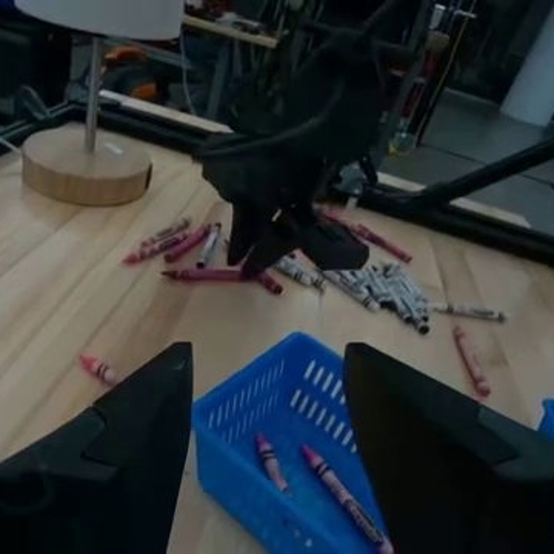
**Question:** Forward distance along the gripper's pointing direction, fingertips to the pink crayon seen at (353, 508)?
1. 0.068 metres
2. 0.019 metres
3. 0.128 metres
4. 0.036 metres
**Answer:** 3.

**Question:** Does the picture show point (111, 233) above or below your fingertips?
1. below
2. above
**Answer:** 2.

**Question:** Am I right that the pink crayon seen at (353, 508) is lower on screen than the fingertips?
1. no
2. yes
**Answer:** 2.

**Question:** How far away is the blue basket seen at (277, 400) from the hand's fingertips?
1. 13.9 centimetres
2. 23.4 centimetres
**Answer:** 2.

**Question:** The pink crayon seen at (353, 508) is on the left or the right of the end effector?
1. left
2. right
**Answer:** 2.

